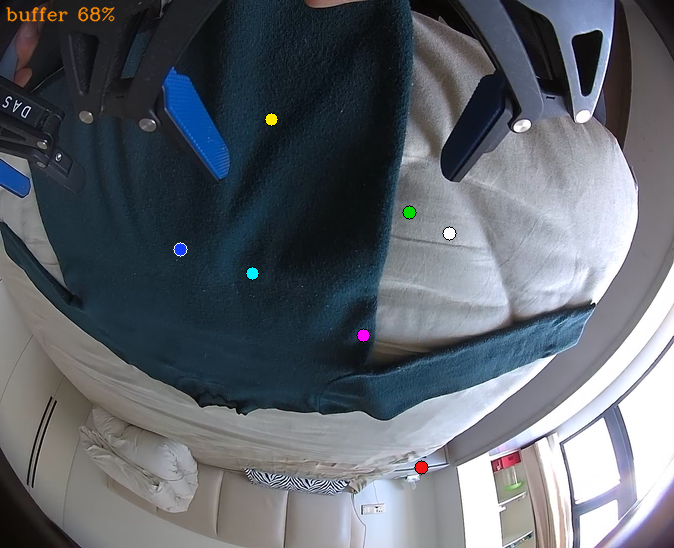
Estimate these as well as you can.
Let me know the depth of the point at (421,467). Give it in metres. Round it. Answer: ~1.28 m
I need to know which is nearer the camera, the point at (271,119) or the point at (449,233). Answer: The point at (271,119)
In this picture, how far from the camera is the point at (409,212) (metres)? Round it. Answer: ~0.19 m
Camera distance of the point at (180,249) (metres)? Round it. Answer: ~0.22 m
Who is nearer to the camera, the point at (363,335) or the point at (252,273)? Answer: The point at (252,273)
